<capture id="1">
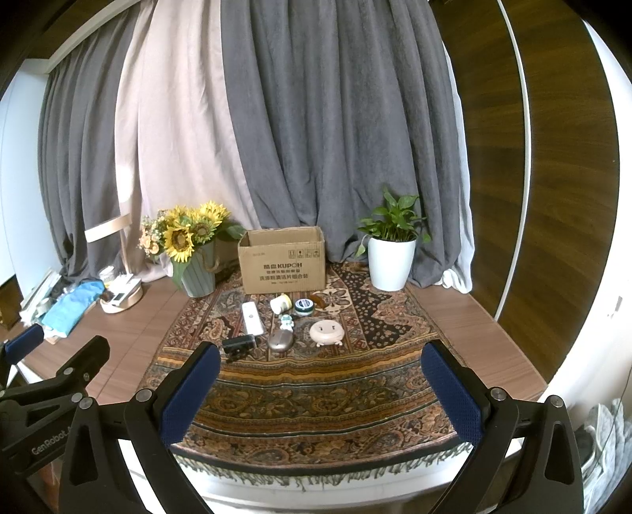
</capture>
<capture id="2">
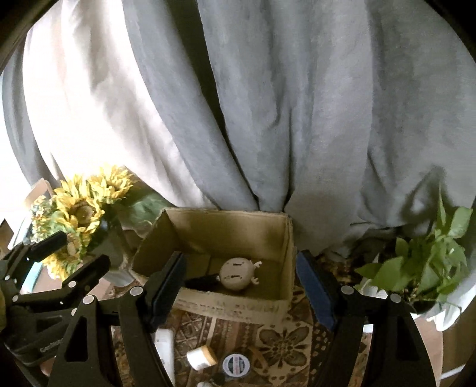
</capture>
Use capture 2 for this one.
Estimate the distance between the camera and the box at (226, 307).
approx. 0.215 metres
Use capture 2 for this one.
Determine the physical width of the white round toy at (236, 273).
approx. 0.067 metres
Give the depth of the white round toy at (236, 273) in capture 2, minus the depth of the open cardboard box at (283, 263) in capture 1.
-0.305 metres
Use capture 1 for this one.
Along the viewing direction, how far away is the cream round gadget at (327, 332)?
approx. 0.466 metres
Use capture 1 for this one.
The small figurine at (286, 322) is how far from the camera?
approx. 0.524 metres
